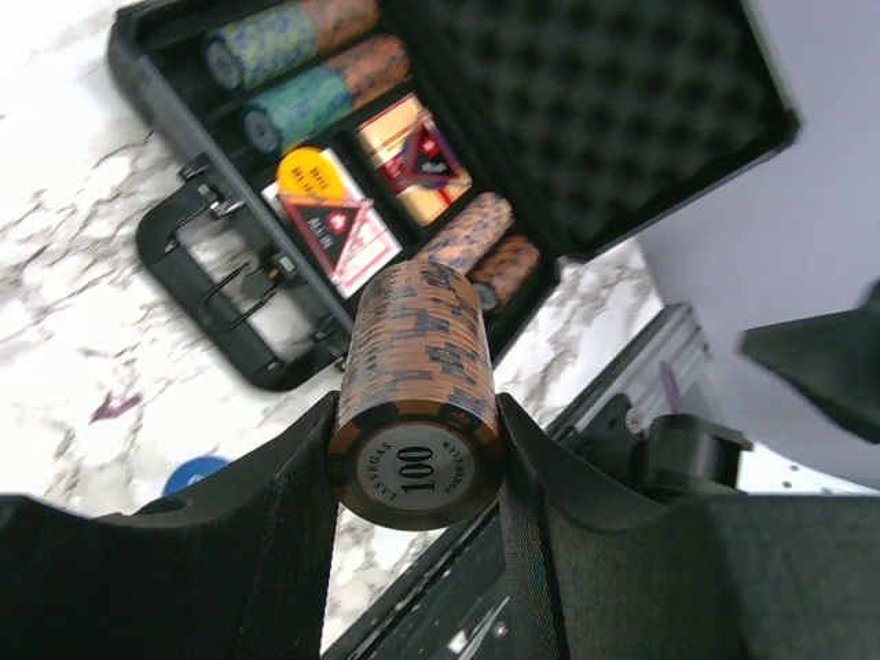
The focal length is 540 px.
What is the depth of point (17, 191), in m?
0.289
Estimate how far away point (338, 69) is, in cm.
37.8
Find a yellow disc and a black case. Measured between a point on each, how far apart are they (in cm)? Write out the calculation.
Yellow disc: at (307, 175), depth ≈ 36.6 cm
Black case: at (597, 113), depth ≈ 45.6 cm
Difference in the image plane ≈ 23.7 cm
Depth difference = 45.6 - 36.6 = 9.0 cm
Straight-line distance = √(difference in the image plane² + depth difference²) = √(23.7² + 9.0²) = 25.4 cm
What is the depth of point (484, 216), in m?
0.447
